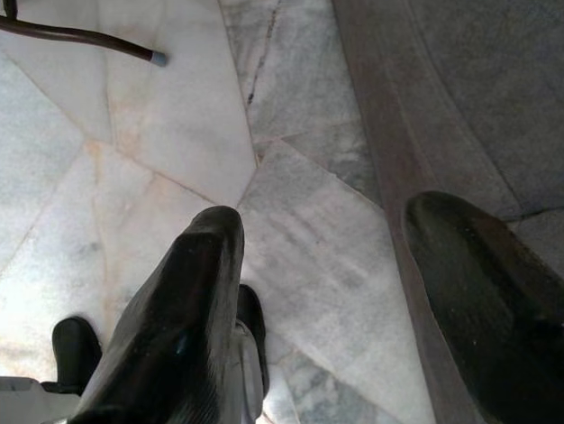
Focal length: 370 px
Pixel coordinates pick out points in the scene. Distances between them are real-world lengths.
the spot at pixel <258, 286> to the spot at pixel <156, 41> straight line = 52 cm
closer: the spot at pixel <83, 144> or the spot at pixel <421, 226> = the spot at pixel <421, 226>
camera depth of the spot at pixel <307, 308> = 65 cm
